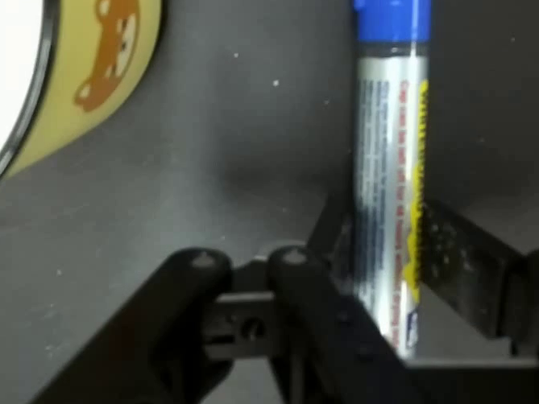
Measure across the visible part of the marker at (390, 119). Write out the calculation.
True span ≈ 1.8 cm
Opposite edges: (356, 118), (425, 121)
Span in pixels = √((425 − 356)² + (121 − 118)²) = 69 px
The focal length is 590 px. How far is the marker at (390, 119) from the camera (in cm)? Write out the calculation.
Depth = focal length × true span ÷ span in pixels = 590 × 1.8 ÷ 69 = 15.4 cm
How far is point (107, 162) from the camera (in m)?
0.179
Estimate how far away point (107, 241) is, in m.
0.185
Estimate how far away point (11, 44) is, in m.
0.084
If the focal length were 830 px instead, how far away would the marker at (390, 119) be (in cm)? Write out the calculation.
Depth = focal length × true span ÷ span in pixels = 830 × 1.8 ÷ 69 = 21.7 cm
